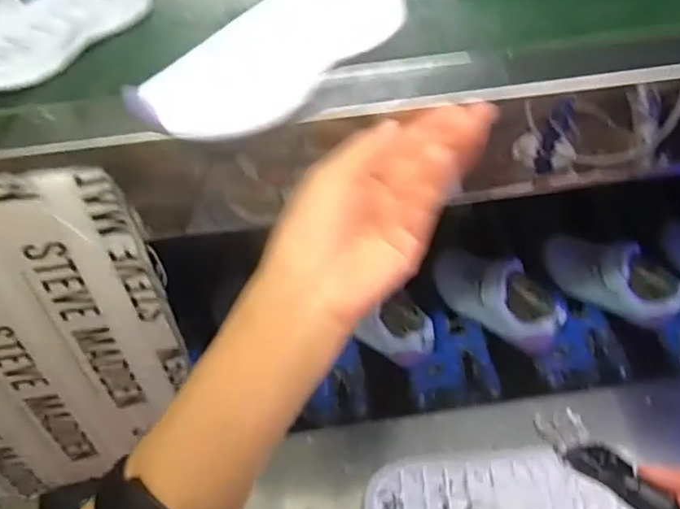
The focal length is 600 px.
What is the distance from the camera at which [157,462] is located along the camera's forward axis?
29.2 cm

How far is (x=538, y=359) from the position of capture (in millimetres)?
648

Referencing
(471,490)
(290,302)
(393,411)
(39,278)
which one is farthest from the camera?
(393,411)

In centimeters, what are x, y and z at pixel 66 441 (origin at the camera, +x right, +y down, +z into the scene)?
(-23.0, 15.8, 53.0)

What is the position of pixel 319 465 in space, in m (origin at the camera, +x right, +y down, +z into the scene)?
(-0.017, 0.200, 0.581)

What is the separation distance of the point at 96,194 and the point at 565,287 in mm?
525

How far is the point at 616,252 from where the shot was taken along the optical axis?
639 millimetres

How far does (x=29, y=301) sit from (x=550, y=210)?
61.9cm

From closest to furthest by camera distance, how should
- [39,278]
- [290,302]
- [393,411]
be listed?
[290,302] → [39,278] → [393,411]

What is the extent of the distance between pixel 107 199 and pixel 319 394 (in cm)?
35.3

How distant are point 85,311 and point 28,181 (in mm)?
107

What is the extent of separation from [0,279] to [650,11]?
476mm

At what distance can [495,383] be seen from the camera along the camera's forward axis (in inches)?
24.93

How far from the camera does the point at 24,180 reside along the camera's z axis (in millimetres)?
358

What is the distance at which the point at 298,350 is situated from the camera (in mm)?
285

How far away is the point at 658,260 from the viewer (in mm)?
701

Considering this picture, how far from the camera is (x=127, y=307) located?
0.428 metres

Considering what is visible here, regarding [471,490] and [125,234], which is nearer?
[125,234]

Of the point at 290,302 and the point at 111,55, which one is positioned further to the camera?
the point at 111,55

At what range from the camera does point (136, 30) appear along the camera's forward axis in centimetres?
44.5

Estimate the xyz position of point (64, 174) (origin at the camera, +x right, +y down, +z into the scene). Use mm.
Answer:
(-159, -47, 358)

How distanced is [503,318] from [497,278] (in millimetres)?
43

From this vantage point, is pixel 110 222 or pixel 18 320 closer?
pixel 110 222
